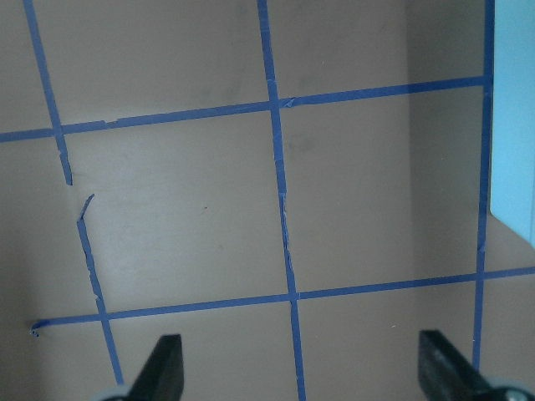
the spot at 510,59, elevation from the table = 1.4 in
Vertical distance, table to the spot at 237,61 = 0.0 in
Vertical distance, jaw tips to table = 12.2 in
